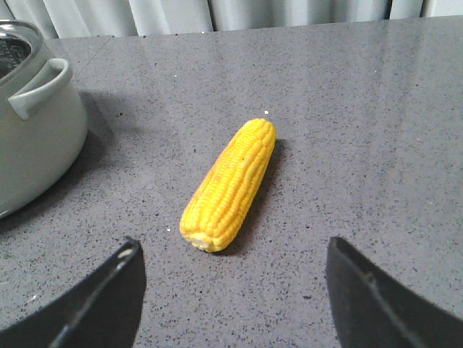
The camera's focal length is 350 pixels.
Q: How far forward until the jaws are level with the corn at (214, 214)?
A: 6.3 inches along the approach axis.
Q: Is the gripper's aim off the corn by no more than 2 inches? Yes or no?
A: No.
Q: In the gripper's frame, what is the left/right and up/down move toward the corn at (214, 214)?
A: Shift 0.6 inches left and 2.7 inches down.
